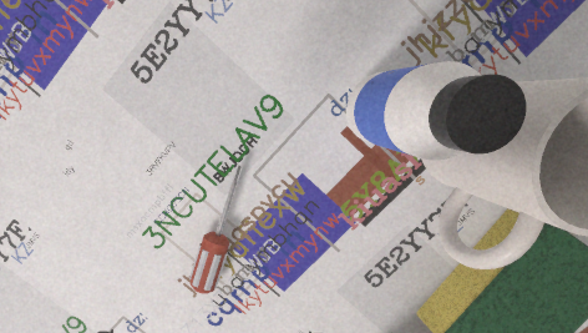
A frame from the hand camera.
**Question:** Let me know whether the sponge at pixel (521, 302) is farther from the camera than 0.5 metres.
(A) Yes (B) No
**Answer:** B

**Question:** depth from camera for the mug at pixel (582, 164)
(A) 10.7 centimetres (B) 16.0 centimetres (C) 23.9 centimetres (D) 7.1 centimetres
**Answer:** C

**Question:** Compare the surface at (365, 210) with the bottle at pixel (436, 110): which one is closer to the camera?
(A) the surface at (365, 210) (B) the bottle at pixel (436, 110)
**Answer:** B

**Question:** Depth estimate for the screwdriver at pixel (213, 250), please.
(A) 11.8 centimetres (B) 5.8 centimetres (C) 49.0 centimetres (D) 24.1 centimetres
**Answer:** D

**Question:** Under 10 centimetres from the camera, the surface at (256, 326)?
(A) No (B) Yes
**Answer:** A

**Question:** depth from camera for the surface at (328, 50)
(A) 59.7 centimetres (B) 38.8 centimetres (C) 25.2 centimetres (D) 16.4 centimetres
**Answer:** C

